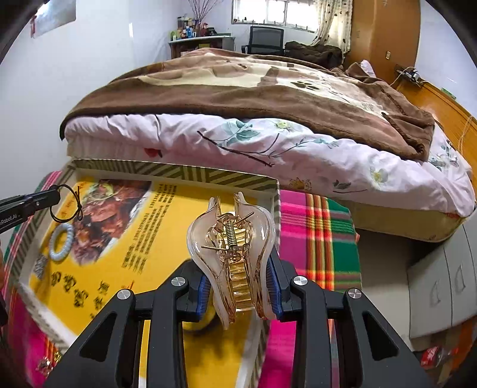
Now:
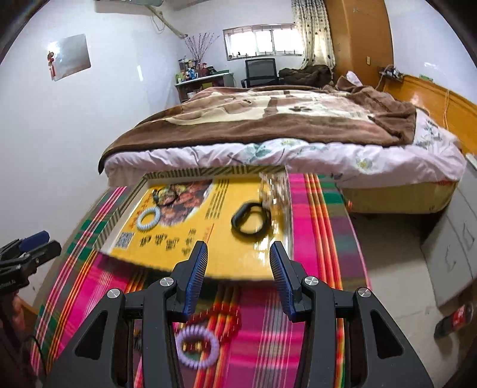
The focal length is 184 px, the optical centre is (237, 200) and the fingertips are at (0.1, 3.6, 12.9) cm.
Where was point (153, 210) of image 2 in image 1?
[66, 227]
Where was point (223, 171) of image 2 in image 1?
[169, 171]
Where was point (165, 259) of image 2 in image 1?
[73, 321]
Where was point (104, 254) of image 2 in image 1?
[22, 285]
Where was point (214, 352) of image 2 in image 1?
out of view
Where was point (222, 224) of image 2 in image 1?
[147, 284]
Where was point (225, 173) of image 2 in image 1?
[171, 175]
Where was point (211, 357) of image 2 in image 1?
out of view
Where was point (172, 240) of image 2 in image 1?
[80, 293]
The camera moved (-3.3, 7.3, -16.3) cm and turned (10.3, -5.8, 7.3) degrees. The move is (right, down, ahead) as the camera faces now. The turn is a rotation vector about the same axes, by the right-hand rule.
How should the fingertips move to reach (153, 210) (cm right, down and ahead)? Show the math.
Same point in image 1: (66, 227)
Lens distortion: too large to triangulate
Estimated depth ≈ 33.3 cm
Right of the camera ≈ -16.4 cm
Down from the camera ≈ 1.9 cm
From the fingertips = (right, down, depth) - fingertips = (-16.4, 1.9, 33.3) - (0.1, 3.6, 12.9) = (-16.5, -1.7, 20.4) cm
Between the fingers? no
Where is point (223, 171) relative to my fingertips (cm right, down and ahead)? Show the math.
Same point in image 1: (169, 171)
Lens distortion: small
With the camera's turn undone = (169, 171) rotated by (-10.3, 5.8, -7.3) degrees = (189, 212)
Disparity in y = 212 - 171 = 41 px
Pixels from centre = 212 - 200 = 12 px
Depth = (focal length * move down - pixels from centre * move ahead) / disparity = (184 * 7.3 - 12 * (-16.3)) / 41 = (1343.2 - (-195.6)) / 41 = 1538.8 / 41 = 37.5 cm
Right of the camera = (x - centre x) * depth / focal length = (223 - 237) * 37.5 / 184 = -2.9 cm
Down from the camera = (y - centre y) * depth / focal length = (171 - 200) * 37.5 / 184 = -5.9 cm
From the fingertips = (right, down, depth) - fingertips = (-2.9, -5.9, 37.5) - (0.1, 3.6, 12.9) = (-3.0, -9.5, 24.6) cm
Between the fingers? no
